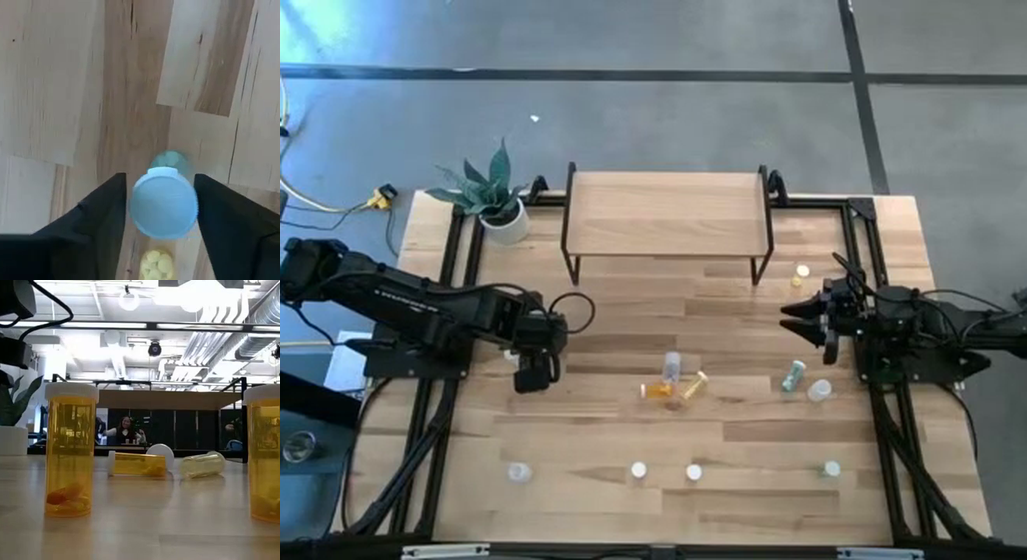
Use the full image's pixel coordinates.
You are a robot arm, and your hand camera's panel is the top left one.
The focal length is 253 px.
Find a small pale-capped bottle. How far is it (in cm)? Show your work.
Location: (162, 204)
Edge pixels: (164, 167), (164, 239)
Span in the image = 239 − 167 = 72 px
Physical span ≈ 2.7 cm
Distance from the camera = focal length × physical span ÷ span in the image = 253 × 2.7 ÷ 72 = 9.5 cm
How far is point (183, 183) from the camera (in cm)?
9.1
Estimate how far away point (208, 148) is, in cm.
16.3
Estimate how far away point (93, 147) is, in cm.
16.8
